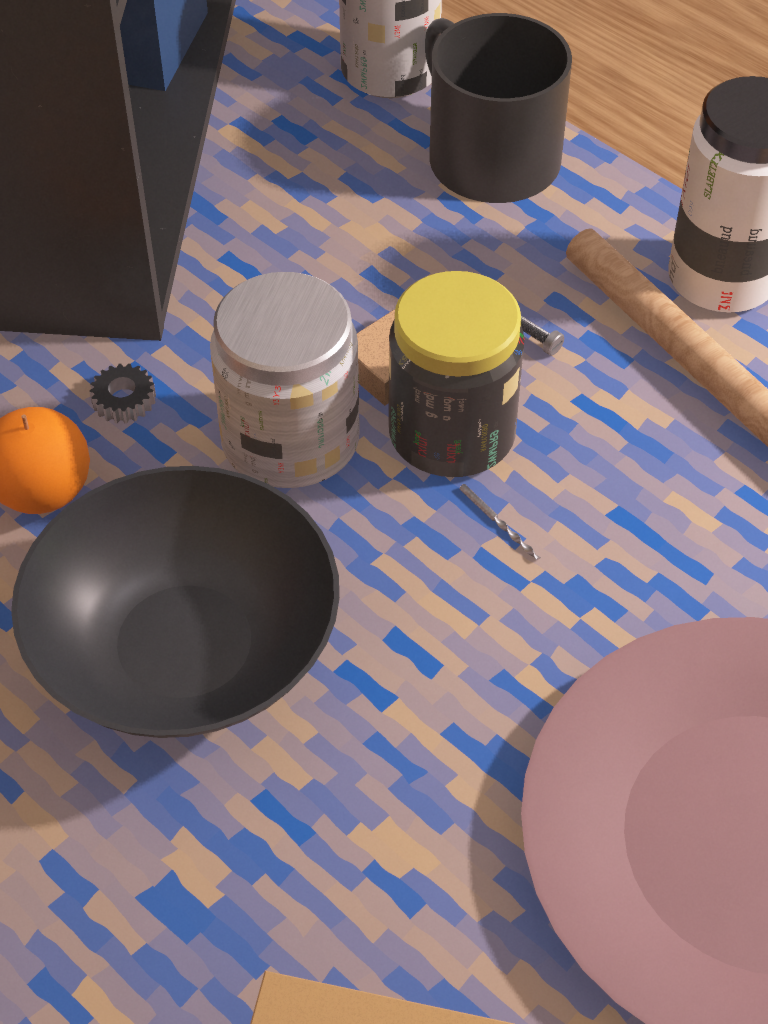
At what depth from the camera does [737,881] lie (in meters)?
0.846

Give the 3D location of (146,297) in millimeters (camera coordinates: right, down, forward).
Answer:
(-144, -130, 1042)

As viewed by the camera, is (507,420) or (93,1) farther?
(507,420)

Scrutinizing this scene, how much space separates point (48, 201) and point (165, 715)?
30.8 cm

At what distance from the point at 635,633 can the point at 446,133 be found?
376mm

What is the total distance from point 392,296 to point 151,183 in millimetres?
186

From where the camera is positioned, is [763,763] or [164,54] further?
[164,54]

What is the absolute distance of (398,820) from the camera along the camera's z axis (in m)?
0.870

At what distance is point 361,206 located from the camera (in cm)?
114.6

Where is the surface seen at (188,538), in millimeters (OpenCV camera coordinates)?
(-109, 15, 959)

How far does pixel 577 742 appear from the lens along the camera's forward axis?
88.1cm

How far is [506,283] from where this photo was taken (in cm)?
110.2

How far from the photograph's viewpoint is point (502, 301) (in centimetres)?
95.0

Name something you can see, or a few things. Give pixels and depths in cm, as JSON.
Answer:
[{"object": "bolt", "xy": [543, 336], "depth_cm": 106.0}, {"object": "jar", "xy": [286, 379], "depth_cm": 92.4}]

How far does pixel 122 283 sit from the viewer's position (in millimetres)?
1034

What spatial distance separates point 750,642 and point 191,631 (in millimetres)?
301

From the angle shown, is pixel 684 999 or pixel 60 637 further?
pixel 60 637

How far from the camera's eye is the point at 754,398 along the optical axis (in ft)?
3.314
